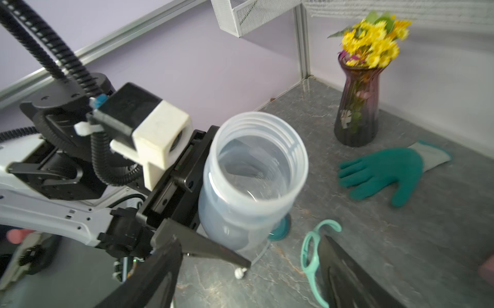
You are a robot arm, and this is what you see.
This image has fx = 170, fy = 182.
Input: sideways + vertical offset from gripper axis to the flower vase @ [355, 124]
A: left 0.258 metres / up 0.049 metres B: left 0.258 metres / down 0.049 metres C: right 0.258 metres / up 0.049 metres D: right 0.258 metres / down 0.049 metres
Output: D
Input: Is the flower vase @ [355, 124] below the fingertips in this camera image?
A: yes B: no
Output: B
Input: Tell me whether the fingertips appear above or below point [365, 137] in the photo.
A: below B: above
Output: A
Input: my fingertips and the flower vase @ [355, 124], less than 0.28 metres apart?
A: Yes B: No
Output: B
